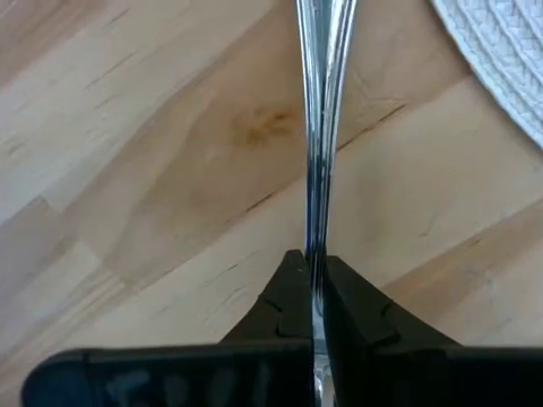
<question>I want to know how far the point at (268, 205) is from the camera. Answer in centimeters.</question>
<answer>12 centimeters</answer>
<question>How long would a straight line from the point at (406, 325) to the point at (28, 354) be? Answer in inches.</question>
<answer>6 inches</answer>
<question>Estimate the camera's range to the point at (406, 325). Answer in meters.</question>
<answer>0.06 meters</answer>
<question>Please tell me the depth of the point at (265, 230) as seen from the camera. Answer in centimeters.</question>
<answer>13 centimeters</answer>
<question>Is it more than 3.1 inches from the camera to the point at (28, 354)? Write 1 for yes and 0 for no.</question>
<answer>1</answer>
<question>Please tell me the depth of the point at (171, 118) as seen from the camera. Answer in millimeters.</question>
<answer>112 millimeters</answer>
